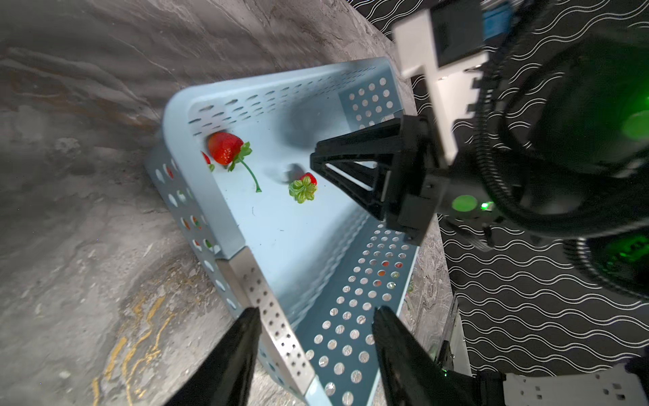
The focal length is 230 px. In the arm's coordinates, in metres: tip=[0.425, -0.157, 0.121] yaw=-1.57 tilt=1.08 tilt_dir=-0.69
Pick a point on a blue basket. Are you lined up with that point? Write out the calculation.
Blue basket: pixel (303, 260)
Where the gripper would land, going straight down: (281, 313)
Error right in the image ≈ 0.099 m
Error up in the image ≈ 0.025 m
Image right, in the arm's axes = (cos(yaw), sin(yaw)) = (cos(-1.57), sin(-1.57)) = (0.001, -1.000)
Image up, in the arm's axes = (-sin(yaw), cos(yaw)) = (1.000, 0.001)
Move = error right * image right + error up * image up = 0.099 * (0.001, -1.000) + 0.025 * (1.000, 0.001) = (0.025, -0.099) m
Goal = tip + move = (0.425, -0.157) + (0.025, -0.099) = (0.450, -0.256) m
Length of the move = sqrt(0.025^2 + (-0.099)^2) = 0.102 m
Lined up (within 0.02 m)? 0.102 >= 0.02, so no
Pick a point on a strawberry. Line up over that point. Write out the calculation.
Strawberry: pixel (228, 150)
Where the gripper would land, going straight down: (281, 313)
Error right in the image ≈ -0.003 m
Error up in the image ≈ 0.102 m
Image right, in the arm's axes = (cos(yaw), sin(yaw)) = (cos(-1.57), sin(-1.57)) = (0.001, -1.000)
Image up, in the arm's axes = (-sin(yaw), cos(yaw)) = (1.000, 0.001)
Move = error right * image right + error up * image up = -0.003 * (0.001, -1.000) + 0.102 * (1.000, 0.001) = (0.102, 0.003) m
Goal = tip + move = (0.425, -0.157) + (0.102, 0.003) = (0.527, -0.154) m
Length of the move = sqrt(0.102^2 + 0.003^2) = 0.102 m
Lined up before moving (within 0.02 m)? 0.102 >= 0.02, so no
